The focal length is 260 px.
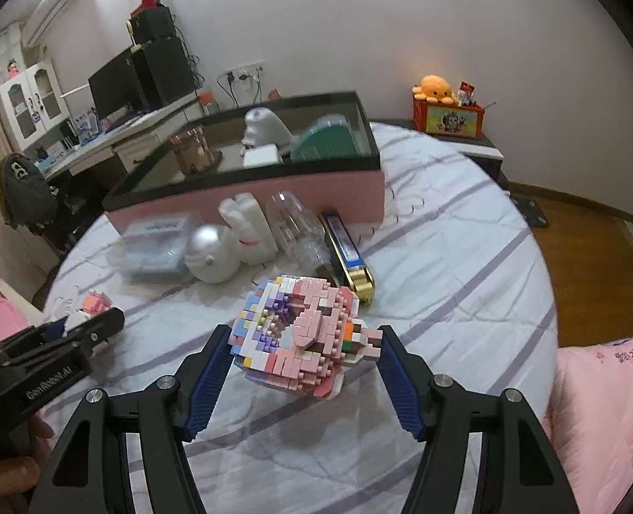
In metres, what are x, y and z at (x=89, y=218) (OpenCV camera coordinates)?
(-1.618, -0.295, 1.358)

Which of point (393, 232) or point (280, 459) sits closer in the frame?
point (280, 459)

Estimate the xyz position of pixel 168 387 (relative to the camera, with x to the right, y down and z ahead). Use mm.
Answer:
(-45, 40, 64)

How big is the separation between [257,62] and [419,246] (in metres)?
1.411

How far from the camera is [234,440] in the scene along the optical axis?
10.9cm

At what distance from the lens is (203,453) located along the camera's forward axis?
0.338ft

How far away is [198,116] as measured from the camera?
1.171 metres

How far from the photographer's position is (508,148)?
3.813ft

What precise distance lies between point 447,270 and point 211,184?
190 mm

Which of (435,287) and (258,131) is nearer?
(435,287)

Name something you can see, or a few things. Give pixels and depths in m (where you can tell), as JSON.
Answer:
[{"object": "blue-gold box", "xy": [345, 249], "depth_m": 0.172}, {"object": "glass", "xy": [294, 228]}, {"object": "white figurine", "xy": [247, 223], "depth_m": 0.166}]

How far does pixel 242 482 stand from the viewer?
0.092 meters

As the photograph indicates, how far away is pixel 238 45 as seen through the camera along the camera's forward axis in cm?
100.8

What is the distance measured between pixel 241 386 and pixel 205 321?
0.185 ft

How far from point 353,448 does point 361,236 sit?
0.149 metres

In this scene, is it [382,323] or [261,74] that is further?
[261,74]

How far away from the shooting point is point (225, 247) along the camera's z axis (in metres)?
0.172

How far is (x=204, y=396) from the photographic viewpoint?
0.233 ft
